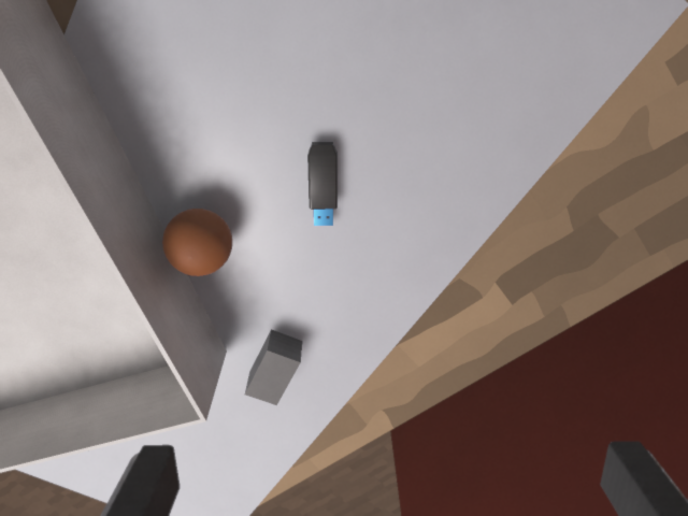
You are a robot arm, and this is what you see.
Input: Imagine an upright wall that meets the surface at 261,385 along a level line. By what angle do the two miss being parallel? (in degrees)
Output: 90
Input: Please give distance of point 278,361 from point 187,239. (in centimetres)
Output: 10.7
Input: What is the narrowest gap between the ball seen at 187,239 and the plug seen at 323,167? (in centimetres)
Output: 4.8
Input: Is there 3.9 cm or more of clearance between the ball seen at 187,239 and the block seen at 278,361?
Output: yep
